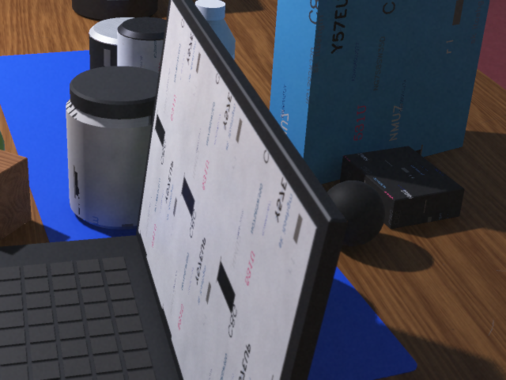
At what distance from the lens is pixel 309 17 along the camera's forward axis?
752 millimetres

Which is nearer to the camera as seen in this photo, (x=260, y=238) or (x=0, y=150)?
(x=260, y=238)

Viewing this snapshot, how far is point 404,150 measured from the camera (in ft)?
2.756

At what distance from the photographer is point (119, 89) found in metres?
0.707

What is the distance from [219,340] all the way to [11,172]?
29.7cm

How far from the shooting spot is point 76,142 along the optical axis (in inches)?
27.92

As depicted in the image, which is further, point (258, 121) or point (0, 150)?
point (0, 150)

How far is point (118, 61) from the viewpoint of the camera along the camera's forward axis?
788 millimetres

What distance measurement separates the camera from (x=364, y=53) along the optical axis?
0.791m

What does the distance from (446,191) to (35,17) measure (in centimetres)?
67.5

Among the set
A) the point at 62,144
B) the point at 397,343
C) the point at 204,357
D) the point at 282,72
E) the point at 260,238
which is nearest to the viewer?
the point at 260,238

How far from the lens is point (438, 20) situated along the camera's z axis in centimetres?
82.5

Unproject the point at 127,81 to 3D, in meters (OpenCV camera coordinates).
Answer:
(-0.100, -0.086, 0.721)

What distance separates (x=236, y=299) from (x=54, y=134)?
0.488 meters

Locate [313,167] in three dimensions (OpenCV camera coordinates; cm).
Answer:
(5.5, -2.0, 81.6)

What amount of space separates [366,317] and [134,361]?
0.177 metres

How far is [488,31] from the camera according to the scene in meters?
4.321

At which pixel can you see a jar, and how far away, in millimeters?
(109,142), 695 millimeters
